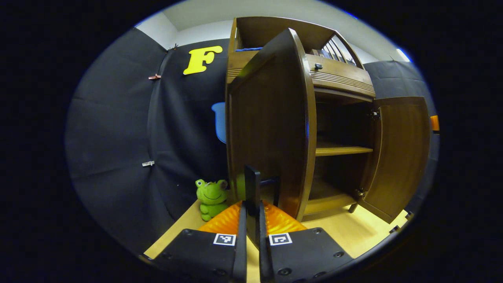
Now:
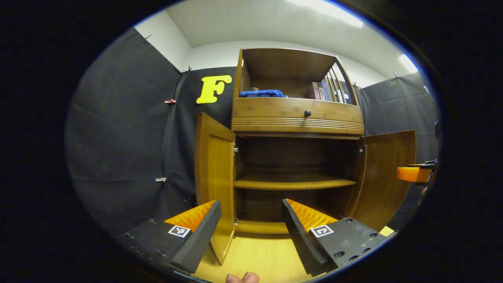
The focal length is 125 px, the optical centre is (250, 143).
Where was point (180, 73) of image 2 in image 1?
[166, 50]
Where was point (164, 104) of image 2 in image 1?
[147, 81]
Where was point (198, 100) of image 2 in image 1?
[185, 72]
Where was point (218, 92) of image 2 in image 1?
[208, 62]
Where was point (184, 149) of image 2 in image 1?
[172, 126]
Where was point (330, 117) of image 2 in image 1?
[341, 74]
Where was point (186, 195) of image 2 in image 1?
[177, 178]
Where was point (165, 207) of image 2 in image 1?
[158, 196]
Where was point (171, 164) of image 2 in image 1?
[158, 144]
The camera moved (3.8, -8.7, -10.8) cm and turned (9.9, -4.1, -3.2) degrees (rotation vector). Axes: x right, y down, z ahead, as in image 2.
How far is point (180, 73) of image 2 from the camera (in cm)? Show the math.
In image 1: (166, 50)
Lens distortion: too large to triangulate
Estimated depth ≈ 92.9 cm
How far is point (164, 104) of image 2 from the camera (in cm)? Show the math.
In image 1: (147, 81)
Lens distortion: too large to triangulate
Estimated depth ≈ 81.9 cm
